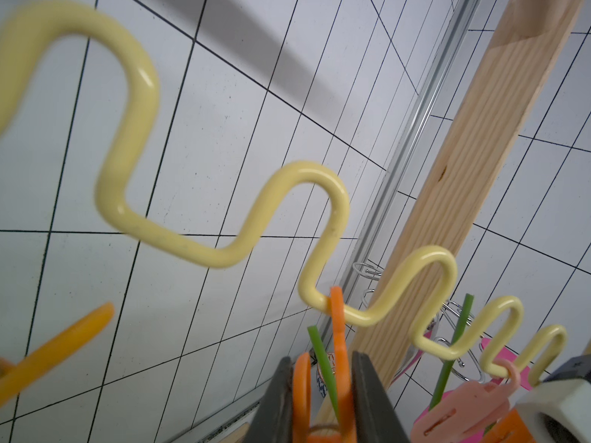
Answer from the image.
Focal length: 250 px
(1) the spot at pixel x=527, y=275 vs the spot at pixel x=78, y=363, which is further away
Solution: spot at pixel x=527, y=275
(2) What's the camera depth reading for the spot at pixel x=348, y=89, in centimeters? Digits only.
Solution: 35.2
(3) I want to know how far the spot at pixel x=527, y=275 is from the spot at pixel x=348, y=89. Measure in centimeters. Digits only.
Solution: 41.8
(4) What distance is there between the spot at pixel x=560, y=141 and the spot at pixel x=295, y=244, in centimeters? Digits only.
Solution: 46.5
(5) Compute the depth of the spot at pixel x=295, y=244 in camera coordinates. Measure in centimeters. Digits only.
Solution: 41.8
